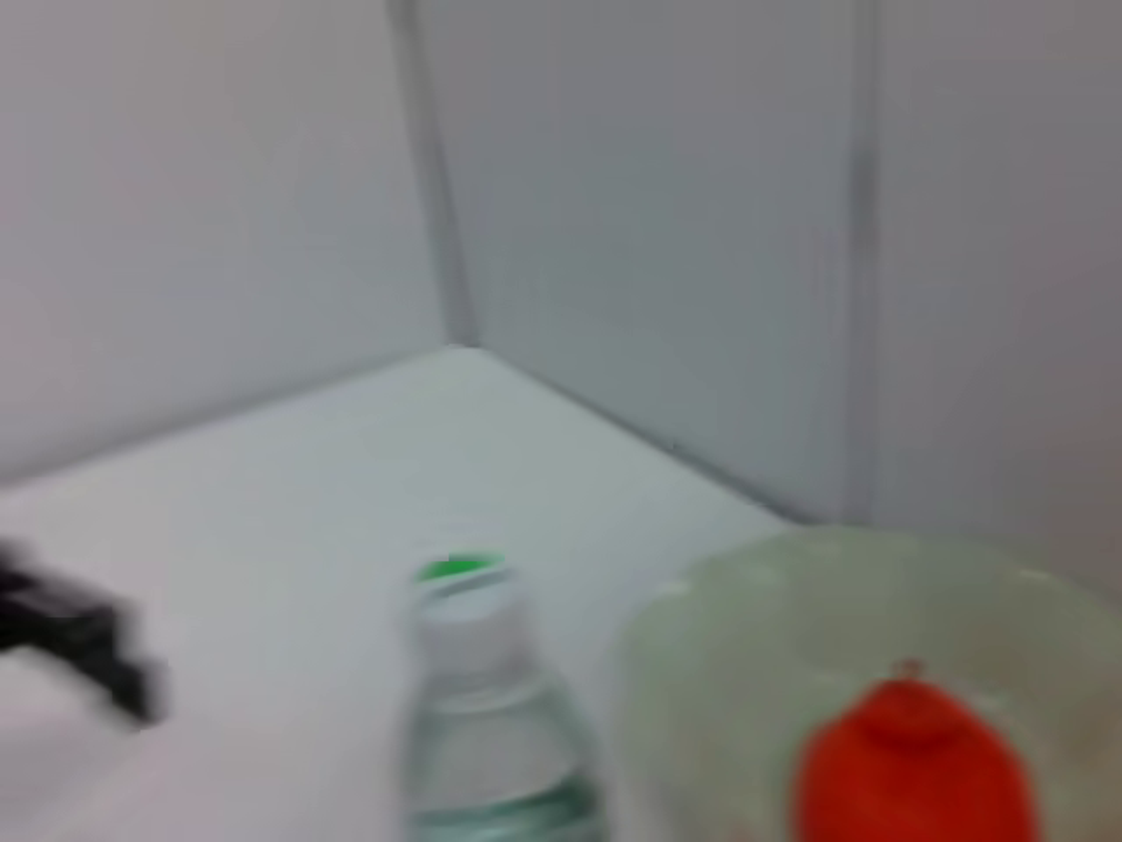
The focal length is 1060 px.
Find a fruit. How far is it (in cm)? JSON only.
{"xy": [908, 770], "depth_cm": 36.4}
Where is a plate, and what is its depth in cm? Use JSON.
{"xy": [737, 667], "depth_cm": 47.1}
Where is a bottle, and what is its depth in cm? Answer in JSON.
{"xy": [482, 702], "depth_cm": 27.2}
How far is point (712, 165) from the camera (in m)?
0.544
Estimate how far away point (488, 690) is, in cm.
27.2
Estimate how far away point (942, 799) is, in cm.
36.1
